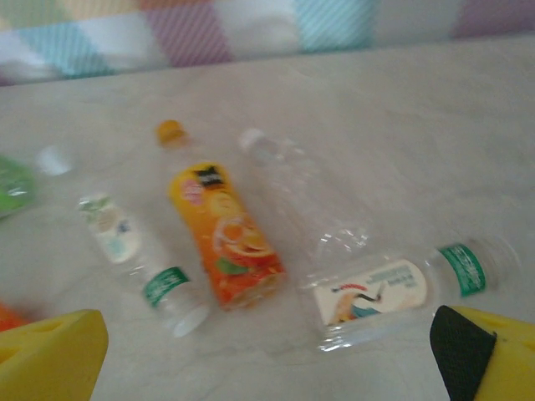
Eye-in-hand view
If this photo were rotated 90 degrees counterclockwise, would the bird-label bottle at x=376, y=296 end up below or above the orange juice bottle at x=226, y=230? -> above
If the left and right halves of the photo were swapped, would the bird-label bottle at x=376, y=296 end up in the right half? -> no
